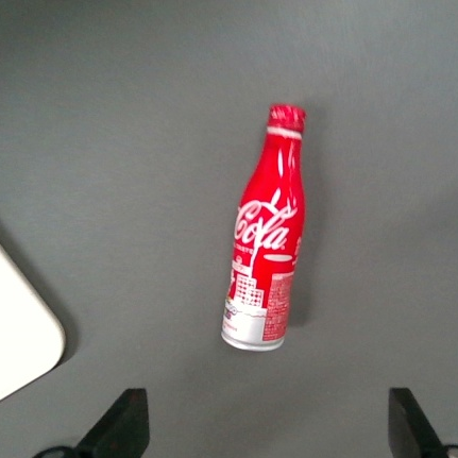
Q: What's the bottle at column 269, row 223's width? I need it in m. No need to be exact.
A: Around 0.05m across.
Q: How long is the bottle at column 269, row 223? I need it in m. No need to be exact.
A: It measures roughly 0.18m.
